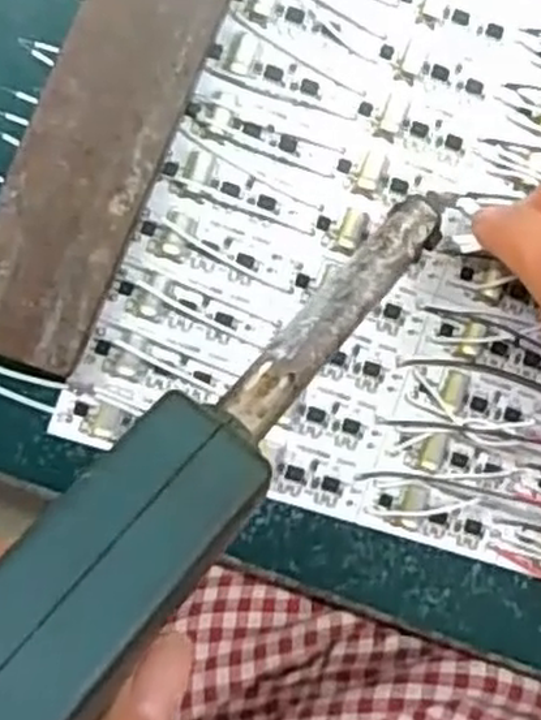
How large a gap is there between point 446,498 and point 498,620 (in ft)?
0.143

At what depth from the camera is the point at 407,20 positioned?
0.812 feet

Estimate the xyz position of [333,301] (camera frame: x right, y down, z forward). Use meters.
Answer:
(0.015, -0.014, 0.209)

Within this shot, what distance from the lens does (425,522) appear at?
0.282 metres

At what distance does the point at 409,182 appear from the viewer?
0.259 meters

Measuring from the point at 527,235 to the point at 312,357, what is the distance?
0.067m

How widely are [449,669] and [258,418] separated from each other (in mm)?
211

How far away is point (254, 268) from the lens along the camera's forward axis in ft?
0.863

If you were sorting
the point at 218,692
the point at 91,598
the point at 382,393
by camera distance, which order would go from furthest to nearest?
the point at 218,692 > the point at 382,393 > the point at 91,598

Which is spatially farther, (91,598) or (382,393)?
(382,393)

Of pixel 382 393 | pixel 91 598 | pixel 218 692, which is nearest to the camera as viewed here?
pixel 91 598

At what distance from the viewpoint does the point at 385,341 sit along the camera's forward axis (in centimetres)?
27.0

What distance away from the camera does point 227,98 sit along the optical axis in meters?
0.248

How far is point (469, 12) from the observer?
0.248 m

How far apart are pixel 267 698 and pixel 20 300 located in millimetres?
218

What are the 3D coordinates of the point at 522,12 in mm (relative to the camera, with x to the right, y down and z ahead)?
(75, -103, 248)

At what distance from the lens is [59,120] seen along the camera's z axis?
235 mm

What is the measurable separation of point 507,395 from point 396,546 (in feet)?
0.184

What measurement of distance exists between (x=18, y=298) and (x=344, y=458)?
0.104m

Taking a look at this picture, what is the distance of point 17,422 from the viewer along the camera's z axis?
0.269m

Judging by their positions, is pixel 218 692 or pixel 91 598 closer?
pixel 91 598

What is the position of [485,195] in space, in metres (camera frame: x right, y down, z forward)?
(0.065, -0.049, 0.261)
